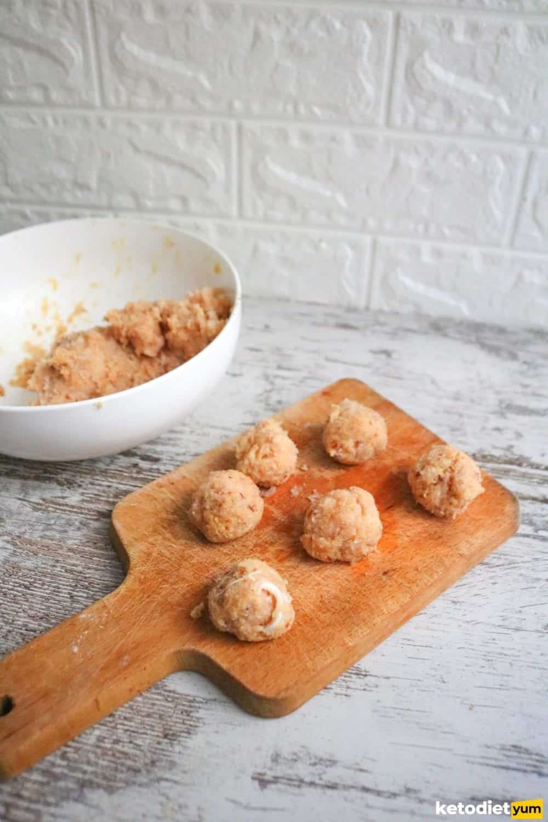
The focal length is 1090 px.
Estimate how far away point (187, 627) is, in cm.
50.5
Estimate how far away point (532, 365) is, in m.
0.70
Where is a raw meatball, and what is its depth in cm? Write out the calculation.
Location: (251, 601)
Edges: (213, 583), (292, 622)
Span in the image = √((292 − 213)² + (622 − 583)²) = 88 px
Physical span ≈ 4.0 cm
Distance from the camera = focal length × physical span ÷ span in the image = 1090 × 4.0 ÷ 88 = 49.5 cm
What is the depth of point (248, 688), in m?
0.48
